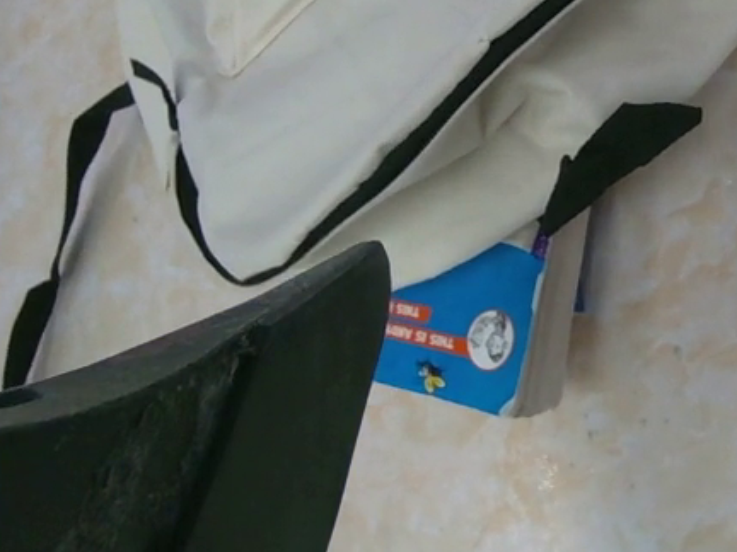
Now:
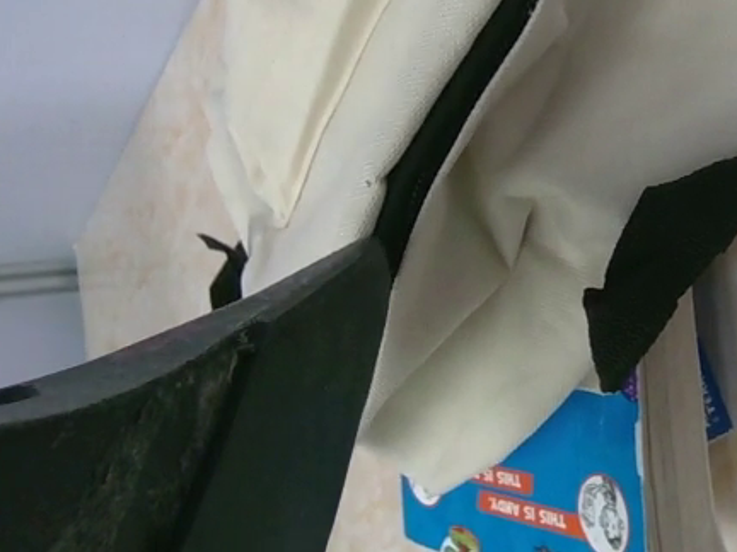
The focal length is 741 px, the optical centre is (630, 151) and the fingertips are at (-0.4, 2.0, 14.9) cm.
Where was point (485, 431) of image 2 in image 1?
[433, 251]
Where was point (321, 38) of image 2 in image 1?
out of view
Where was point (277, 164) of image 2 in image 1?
[251, 22]
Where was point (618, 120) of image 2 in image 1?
[609, 59]
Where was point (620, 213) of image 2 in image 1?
[599, 115]
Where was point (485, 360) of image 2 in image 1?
[454, 197]
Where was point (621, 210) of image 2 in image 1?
[601, 113]
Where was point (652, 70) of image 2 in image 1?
[637, 36]
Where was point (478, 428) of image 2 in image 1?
[428, 247]
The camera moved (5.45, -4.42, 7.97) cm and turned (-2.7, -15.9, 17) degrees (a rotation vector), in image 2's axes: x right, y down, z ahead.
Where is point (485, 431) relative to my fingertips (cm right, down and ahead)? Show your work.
Match in image 1: (433, 251)
Lens distortion: small
Corrected for the turn = (433, 251) rotated by (2.7, 15.9, -17) degrees = (672, 235)
Parallax in y = 235 − 431 = -196 px
Pixels from centre = 235 − 151 = 84 px
Depth = (focal length × move down − pixels from centre × move ahead) ÷ parallax = (741 × (-4.42) − 84 × 7.97) ÷ (-196) = (-3275.22 − 669.48) ÷ (-196) = -3944.7 ÷ (-196) = 20.1 cm
Right of the camera = (x − centre x) × depth ÷ focal length = (485 − 630) × 20.1 ÷ 741 = -3.9 cm
Down from the camera = (y − centre y) × depth ÷ focal length = (431 − 151) × 20.1 ÷ 741 = 7.6 cm
From the fingertips = (right, down, depth) − fingertips = (-3.9, 7.6, 20.1) − (-0.4, 2.0, 14.9) = (-3.5, 5.6, 5.2) cm
Between the fingers? no
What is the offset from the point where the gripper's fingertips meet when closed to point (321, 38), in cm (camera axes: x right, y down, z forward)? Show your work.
Match in image 1: out of view, so can't triangulate
Estimated depth ≈ 28.5 cm
Right of the camera = (x − centre x) × depth ÷ focal length = (321 − 630) × 28.5 ÷ 741 = -11.9 cm
Down from the camera = (y − centre y) × depth ÷ focal length = (38 − 151) × 28.5 ÷ 741 = -4.3 cm
From the fingertips = (right, down, depth) − fingertips = (-11.9, -4.3, 28.5) − (-0.4, 2.0, 14.9) = (-11.5, -6.3, 13.6) cm
Between the fingers? no
